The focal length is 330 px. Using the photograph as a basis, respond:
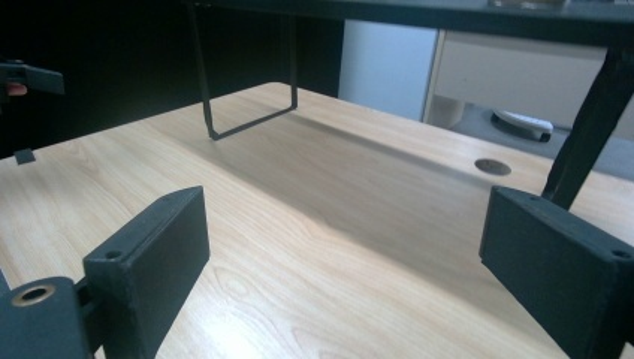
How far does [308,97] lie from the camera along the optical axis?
87.5 cm

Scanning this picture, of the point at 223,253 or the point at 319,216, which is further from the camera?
the point at 319,216

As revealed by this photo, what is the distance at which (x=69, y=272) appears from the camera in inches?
13.73

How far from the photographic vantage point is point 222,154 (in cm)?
59.1

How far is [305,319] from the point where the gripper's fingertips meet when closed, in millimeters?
230

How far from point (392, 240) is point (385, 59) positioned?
5.334 ft

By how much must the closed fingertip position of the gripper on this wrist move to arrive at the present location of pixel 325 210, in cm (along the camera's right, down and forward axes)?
(0.3, 3.5, 33.9)

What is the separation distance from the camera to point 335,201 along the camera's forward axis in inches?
18.52

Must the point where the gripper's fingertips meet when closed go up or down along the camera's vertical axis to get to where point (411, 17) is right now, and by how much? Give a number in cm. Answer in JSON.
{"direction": "up", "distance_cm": 15.9}

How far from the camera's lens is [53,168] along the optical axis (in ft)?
1.77

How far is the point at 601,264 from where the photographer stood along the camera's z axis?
62mm

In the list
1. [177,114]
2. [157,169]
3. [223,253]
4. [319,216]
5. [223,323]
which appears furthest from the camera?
[177,114]

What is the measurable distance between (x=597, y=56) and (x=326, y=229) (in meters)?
1.44

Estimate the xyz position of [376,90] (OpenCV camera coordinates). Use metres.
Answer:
(0.353, -0.532, 1.939)

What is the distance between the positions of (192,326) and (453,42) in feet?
5.59

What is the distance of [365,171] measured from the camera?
54.4cm

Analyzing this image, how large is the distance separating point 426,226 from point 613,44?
0.26 meters

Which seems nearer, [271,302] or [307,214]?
[271,302]

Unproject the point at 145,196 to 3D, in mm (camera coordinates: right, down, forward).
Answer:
(-250, 25, 475)

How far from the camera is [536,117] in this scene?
1469 millimetres

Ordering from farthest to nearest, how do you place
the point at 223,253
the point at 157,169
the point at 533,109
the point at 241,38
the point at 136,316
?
the point at 533,109, the point at 241,38, the point at 157,169, the point at 223,253, the point at 136,316

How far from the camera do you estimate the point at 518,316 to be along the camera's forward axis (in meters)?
0.31

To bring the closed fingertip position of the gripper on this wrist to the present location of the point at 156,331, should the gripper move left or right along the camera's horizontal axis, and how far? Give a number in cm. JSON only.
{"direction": "left", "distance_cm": 4.3}

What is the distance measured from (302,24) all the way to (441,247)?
1300 mm

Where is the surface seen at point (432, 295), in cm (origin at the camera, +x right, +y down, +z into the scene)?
(11.8, 11.7, 32.9)

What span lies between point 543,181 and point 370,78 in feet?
5.05

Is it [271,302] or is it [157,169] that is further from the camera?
[157,169]
